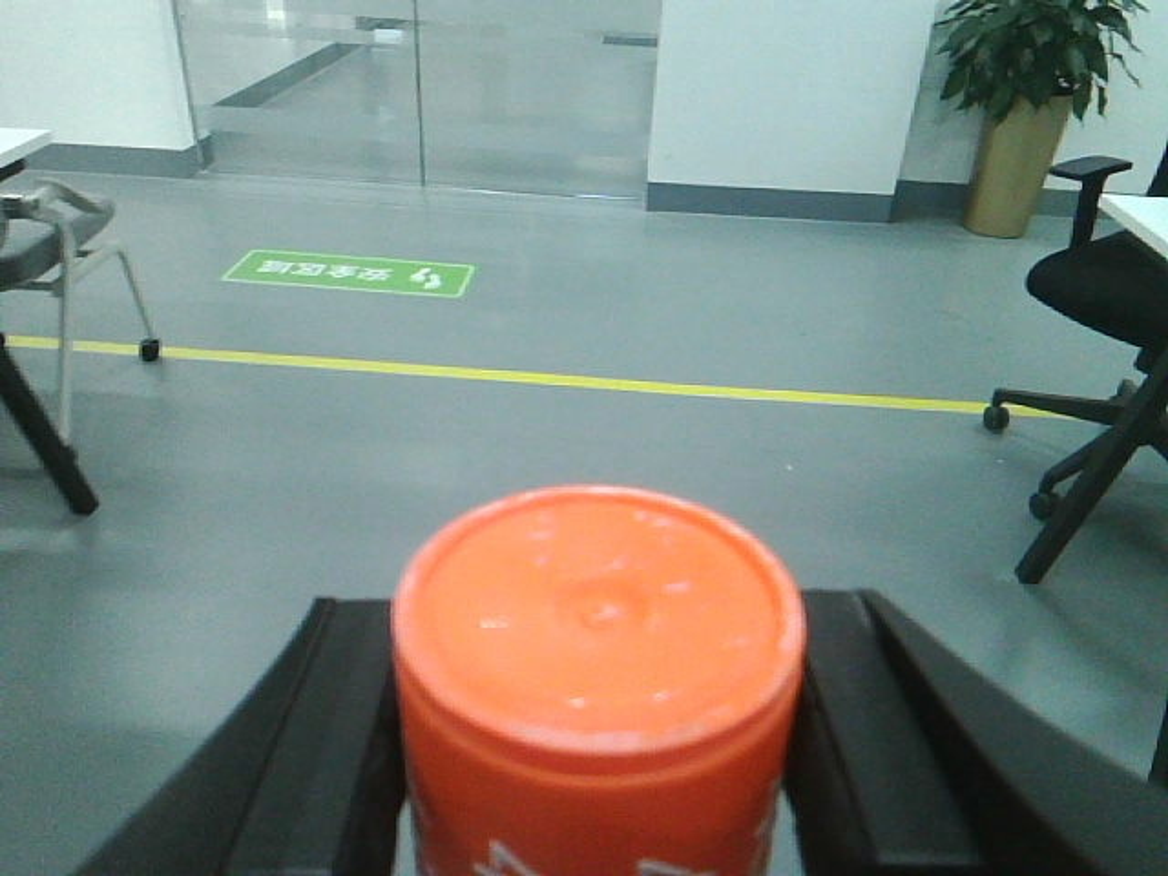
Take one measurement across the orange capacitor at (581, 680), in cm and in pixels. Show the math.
Physical size ≈ 4.3 cm
Endpoints: (396, 680), (802, 680)
Size in the image = 802 - 396 = 406 px
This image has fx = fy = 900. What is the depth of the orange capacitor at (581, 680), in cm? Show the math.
Distance = focal length * physical size / size in the image = 900 * 4.3 / 406 = 9.5 cm
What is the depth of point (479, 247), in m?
3.21
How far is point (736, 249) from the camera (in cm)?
328.4
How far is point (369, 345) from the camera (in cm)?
249.7
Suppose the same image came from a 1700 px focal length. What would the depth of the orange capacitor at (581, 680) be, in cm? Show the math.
Distance = focal length * physical size / size in the image = 1700 * 4.3 / 406 = 18.0 cm
